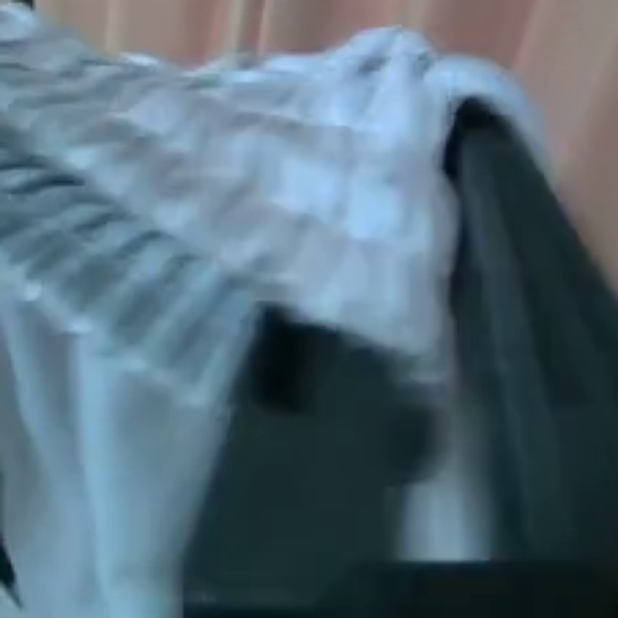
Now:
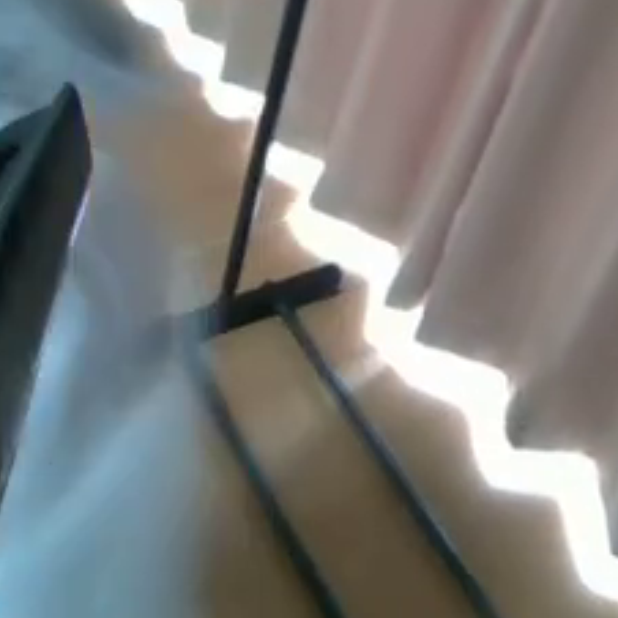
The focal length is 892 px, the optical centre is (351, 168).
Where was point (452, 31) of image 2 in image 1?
[177, 24]
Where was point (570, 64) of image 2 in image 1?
[292, 38]
